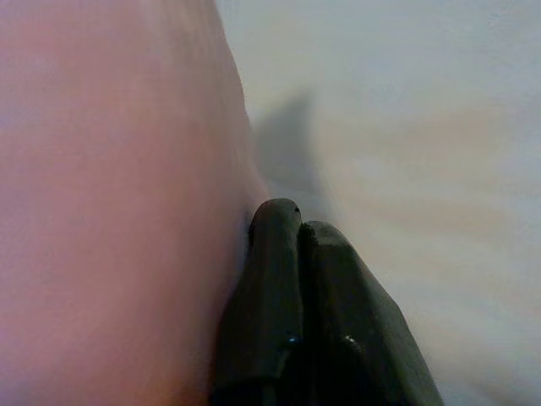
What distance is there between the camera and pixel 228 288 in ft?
0.220

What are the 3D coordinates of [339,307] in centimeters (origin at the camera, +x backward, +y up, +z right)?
(-5.9, -1.8, 1.2)

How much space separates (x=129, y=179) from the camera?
0.210 feet

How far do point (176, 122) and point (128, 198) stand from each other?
0.023 metres

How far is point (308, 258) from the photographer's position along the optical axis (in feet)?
0.242

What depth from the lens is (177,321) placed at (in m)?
0.059

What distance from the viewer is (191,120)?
0.266 ft

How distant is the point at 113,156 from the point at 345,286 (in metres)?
0.049

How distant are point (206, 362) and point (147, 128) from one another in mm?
46

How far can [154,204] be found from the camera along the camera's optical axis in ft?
0.211

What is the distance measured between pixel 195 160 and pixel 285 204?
0.094 ft

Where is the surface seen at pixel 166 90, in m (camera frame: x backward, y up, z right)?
(-0.079, 0.026, -0.024)

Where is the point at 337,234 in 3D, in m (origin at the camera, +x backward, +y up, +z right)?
(-0.078, -0.008, 0.015)

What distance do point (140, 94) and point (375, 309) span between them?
0.208 feet

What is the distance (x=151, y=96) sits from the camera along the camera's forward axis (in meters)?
0.074

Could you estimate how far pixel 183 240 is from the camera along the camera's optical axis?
0.211 feet

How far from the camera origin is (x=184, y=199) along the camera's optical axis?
2.68 inches
